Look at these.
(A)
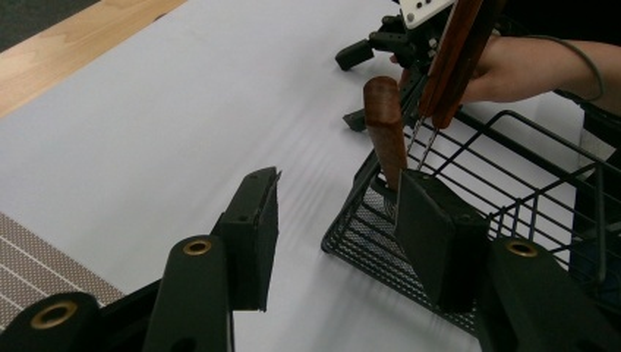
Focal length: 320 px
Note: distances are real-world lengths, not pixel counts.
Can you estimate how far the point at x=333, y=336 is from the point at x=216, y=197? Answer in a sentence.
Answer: The Euclidean distance from the point at x=216, y=197 to the point at x=333, y=336 measures 14.5 centimetres.
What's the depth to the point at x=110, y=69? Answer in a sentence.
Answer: The camera sees the point at x=110, y=69 at a depth of 30.2 centimetres.
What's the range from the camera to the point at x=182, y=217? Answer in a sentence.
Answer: The depth of the point at x=182, y=217 is 25.4 centimetres.
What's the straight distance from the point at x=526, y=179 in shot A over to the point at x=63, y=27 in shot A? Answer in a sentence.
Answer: The point at x=526, y=179 in shot A and the point at x=63, y=27 in shot A are 53.9 centimetres apart.
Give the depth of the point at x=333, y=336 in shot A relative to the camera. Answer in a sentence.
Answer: The point at x=333, y=336 in shot A appears at a camera distance of 23.9 centimetres.
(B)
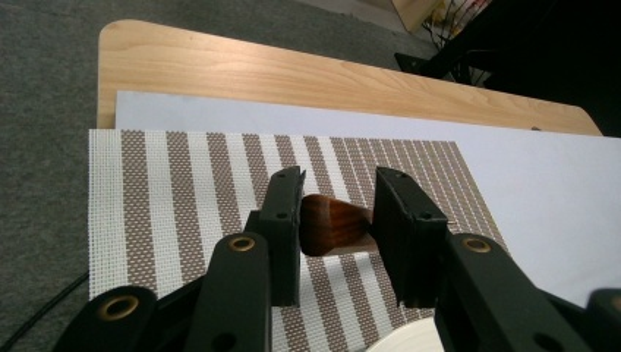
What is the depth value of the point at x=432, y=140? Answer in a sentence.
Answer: The camera's distance to the point at x=432, y=140 comes out to 30.0 centimetres.
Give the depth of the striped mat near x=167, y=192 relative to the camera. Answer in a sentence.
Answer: Measured from the camera, the striped mat near x=167, y=192 is 17.0 centimetres away.
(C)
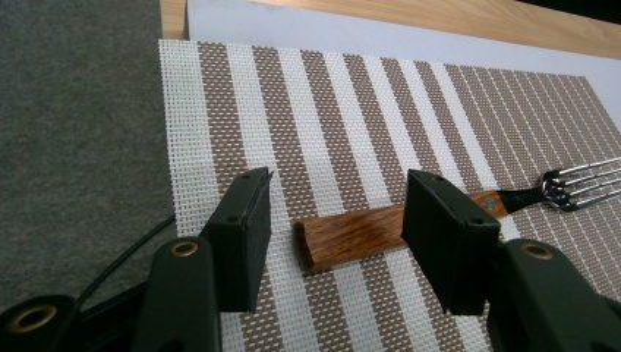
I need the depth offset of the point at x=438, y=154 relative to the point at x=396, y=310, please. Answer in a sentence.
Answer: The depth gap between the point at x=396, y=310 and the farther point at x=438, y=154 is 3.9 centimetres.
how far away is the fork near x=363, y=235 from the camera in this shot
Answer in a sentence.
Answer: The fork near x=363, y=235 is at a depth of 11.4 centimetres.
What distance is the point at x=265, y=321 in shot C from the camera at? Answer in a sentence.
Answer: Along the camera's viewing axis, the point at x=265, y=321 in shot C is 9.9 centimetres out.
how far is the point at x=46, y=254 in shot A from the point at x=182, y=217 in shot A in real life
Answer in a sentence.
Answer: The distance from the point at x=182, y=217 in shot A to the point at x=46, y=254 in shot A is 9.2 centimetres.
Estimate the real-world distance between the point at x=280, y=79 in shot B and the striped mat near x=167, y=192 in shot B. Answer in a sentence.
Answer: Between the point at x=280, y=79 in shot B and the striped mat near x=167, y=192 in shot B, the distance is 15.1 centimetres.
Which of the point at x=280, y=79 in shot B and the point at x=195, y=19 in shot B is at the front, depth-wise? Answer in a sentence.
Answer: From the camera's viewpoint, the closer of the point at x=280, y=79 in shot B and the point at x=195, y=19 in shot B is the point at x=280, y=79 in shot B.
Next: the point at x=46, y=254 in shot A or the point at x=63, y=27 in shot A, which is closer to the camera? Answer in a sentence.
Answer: The point at x=46, y=254 in shot A and the point at x=63, y=27 in shot A differ in depth, and the closer of them is the point at x=46, y=254 in shot A.
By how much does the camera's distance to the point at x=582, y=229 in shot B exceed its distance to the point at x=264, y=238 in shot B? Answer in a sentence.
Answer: From the camera, the point at x=582, y=229 in shot B is more distant than the point at x=264, y=238 in shot B by 27.9 centimetres.
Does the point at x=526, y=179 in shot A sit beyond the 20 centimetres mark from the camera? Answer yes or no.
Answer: Yes.
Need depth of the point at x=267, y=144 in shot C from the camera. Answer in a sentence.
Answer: Relative to the camera, the point at x=267, y=144 in shot C sits at a depth of 12.4 centimetres.
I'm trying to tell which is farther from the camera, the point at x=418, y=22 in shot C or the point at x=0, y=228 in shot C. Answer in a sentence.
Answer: Seen from the camera, of the point at x=418, y=22 in shot C and the point at x=0, y=228 in shot C the further one is the point at x=0, y=228 in shot C.
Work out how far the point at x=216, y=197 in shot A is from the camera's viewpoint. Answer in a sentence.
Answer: Measured from the camera, the point at x=216, y=197 in shot A is 26.9 centimetres away.
